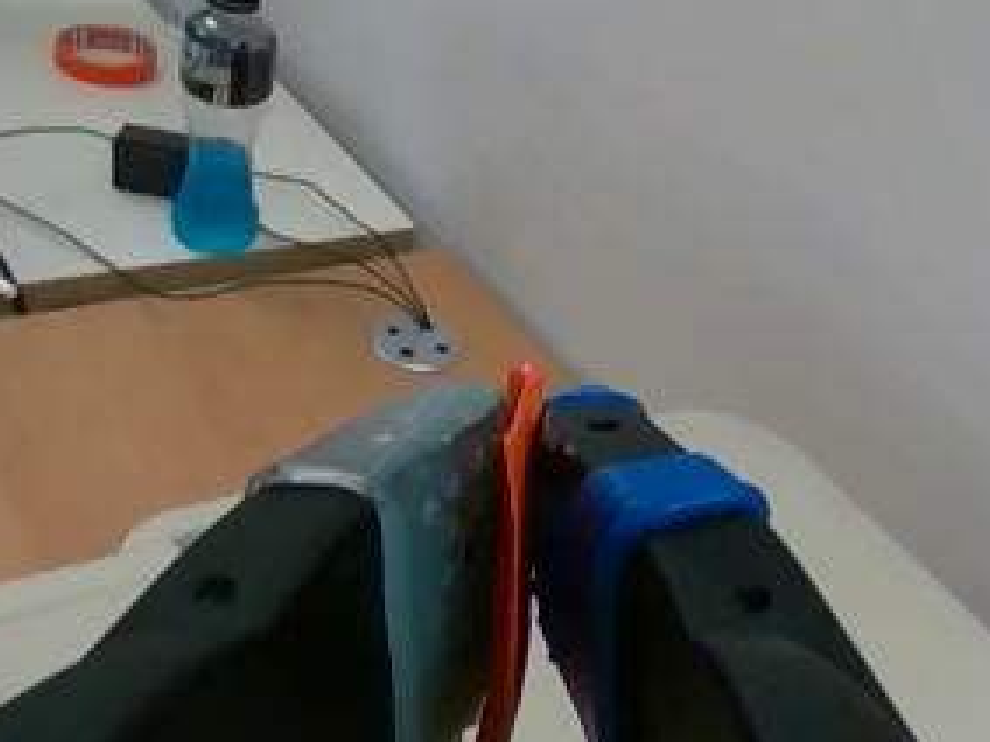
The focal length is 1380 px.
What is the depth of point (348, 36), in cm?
125.4
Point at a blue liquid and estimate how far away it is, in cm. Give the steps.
Position in the image: (211, 208)
Edges: (216, 141), (216, 253)
Size in the image = 253 - 141 = 112 px
Physical size ≈ 8.9 cm
Distance = focal length × physical size / size in the image = 1380 × 8.9 / 112 = 109.7 cm
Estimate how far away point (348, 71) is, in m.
1.27
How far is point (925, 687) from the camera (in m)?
0.63
